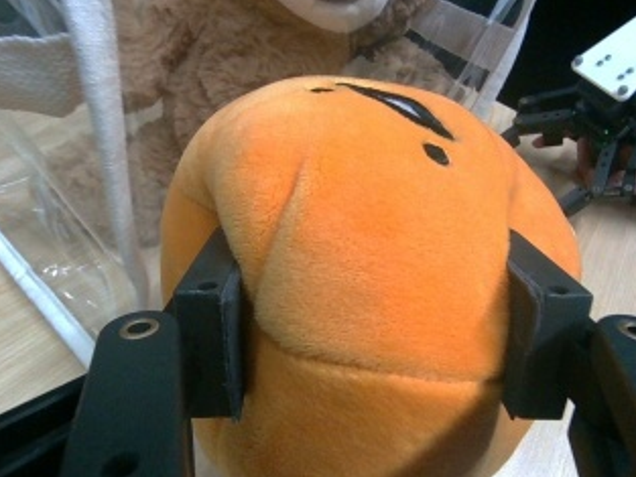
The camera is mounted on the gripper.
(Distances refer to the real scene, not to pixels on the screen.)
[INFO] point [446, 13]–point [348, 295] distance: 26.1 centimetres
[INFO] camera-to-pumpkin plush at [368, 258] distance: 7.5 centimetres
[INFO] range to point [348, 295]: 7.3 centimetres
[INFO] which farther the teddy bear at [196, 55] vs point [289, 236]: The teddy bear at [196, 55]
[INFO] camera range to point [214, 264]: 8.2 centimetres
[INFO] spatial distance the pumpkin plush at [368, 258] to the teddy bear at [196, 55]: 22.5 centimetres
